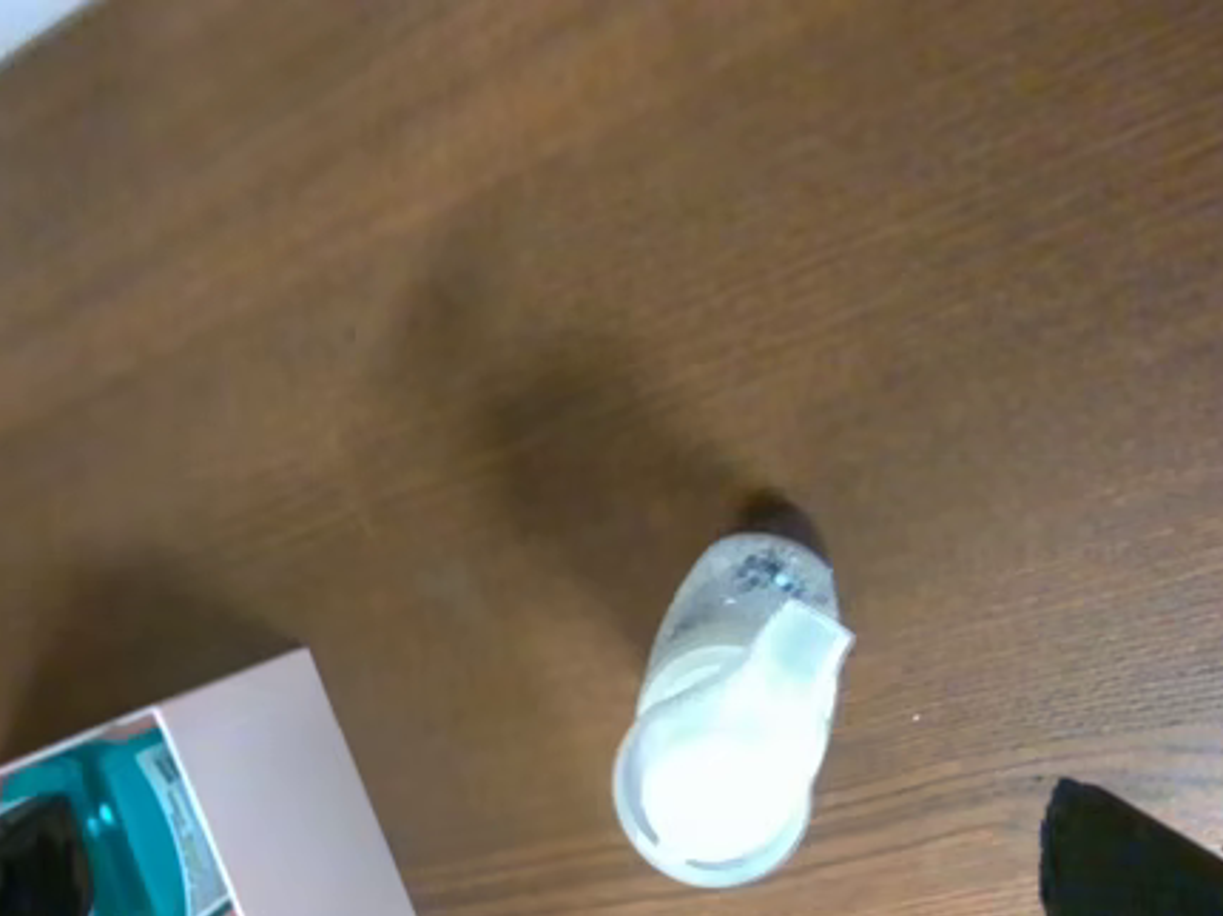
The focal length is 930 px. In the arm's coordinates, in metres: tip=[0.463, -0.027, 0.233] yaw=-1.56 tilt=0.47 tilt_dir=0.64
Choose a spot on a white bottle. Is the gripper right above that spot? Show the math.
White bottle: at (732, 746)
Spot straight below the gripper: (728, 574)
Offset right in the image ≈ 0.014 m
Offset up in the image ≈ -0.011 m
Image right, in the arm's axes = (cos(yaw), sin(yaw)) = (cos(-1.56), sin(-1.56)) = (0.011, -1.000)
Image up, in the arm's axes = (-sin(yaw), cos(yaw)) = (1.000, 0.011)
Move = offset right × image right + offset up × image up = 0.014 × (0.011, -1.000) + (-0.011) × (1.000, 0.011) = (-0.011, -0.014) m
Target = tip + move = (0.463, -0.027) + (-0.011, -0.014) = (0.452, -0.041) m
Length of the move = √((-0.011)² + (-0.014)²) = 0.018 m
Lined up (within 0.02 m)? 0.018 < 0.02, so yes
